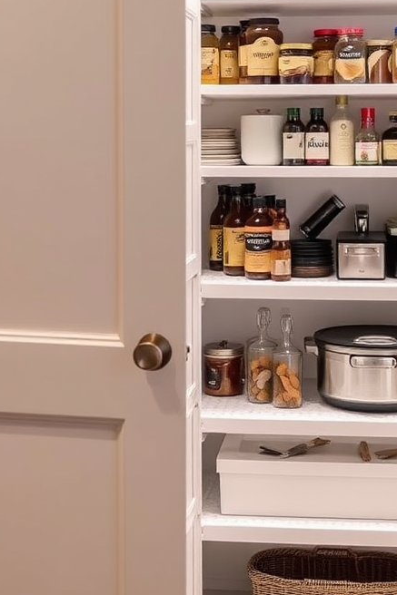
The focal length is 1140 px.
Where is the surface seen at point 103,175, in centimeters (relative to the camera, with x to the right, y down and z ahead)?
(-17, -22, 208)

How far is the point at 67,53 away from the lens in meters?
2.06

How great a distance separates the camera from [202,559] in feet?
11.1

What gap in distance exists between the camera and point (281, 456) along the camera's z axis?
327 centimetres

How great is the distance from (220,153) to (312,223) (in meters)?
0.34

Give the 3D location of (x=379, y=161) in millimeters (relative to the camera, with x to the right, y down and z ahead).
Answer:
(503, -379, 3196)

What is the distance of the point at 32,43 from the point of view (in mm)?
2065

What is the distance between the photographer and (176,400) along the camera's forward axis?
2090 mm

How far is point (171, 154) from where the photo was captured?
2.04 metres

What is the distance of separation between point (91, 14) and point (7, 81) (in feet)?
0.66

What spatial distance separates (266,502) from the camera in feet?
10.6

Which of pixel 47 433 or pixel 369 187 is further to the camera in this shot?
pixel 369 187

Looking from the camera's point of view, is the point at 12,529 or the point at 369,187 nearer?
the point at 12,529

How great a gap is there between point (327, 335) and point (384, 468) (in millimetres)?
391

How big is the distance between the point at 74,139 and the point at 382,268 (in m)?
1.36

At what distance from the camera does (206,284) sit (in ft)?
10.4

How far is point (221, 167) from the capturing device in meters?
3.22

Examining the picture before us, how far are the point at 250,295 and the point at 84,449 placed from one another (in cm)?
113

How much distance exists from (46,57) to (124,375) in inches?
23.7

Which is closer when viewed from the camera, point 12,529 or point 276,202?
point 12,529

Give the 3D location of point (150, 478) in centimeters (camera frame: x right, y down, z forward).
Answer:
(-9, 33, 212)
